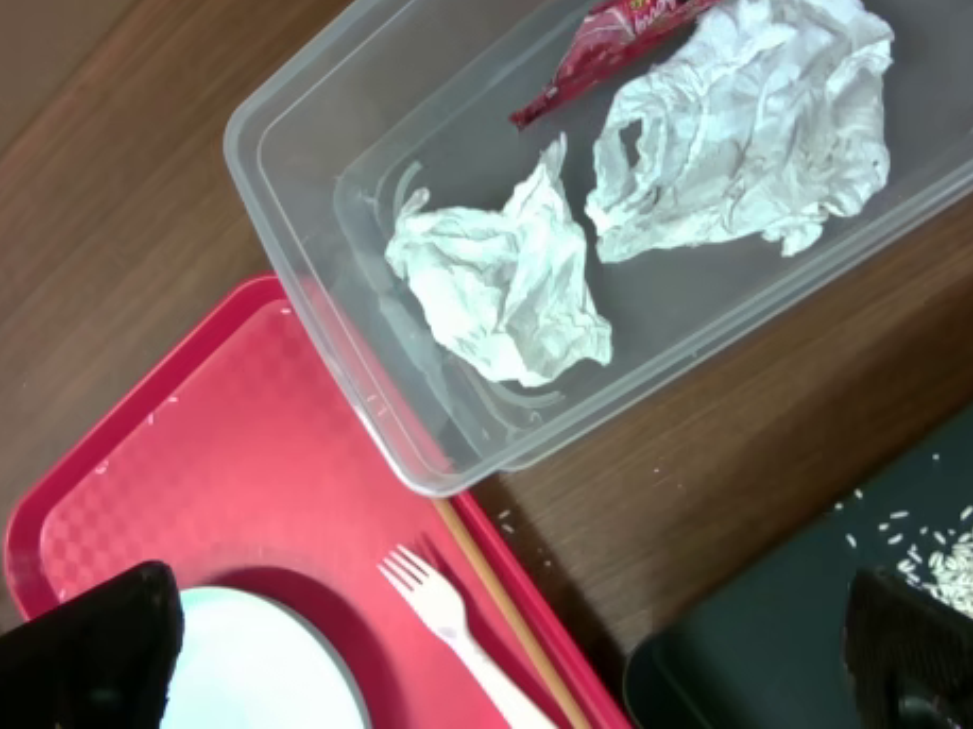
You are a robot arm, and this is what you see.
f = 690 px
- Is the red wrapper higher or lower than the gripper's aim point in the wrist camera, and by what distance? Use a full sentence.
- Looking through the wrist camera, the vertical separation between the gripper's forward line and the red wrapper is 0.073m up.
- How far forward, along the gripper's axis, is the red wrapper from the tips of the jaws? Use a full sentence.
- In the gripper's forward direction, the gap from the tips to the red wrapper measures 0.277m.
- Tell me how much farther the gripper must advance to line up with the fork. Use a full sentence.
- Measured along the approach axis, the fingertips are short of the fork by 0.204m.
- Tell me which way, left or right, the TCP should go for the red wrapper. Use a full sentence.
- Compared with the jaws, the red wrapper is off to the right.
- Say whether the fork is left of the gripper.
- Yep.
